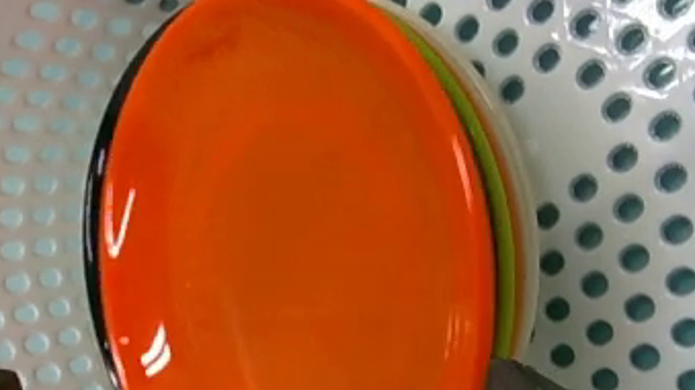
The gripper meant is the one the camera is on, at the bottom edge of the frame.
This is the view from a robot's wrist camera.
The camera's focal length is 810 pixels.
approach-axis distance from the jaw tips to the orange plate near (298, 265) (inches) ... 2.5
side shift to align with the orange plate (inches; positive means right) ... 0.4
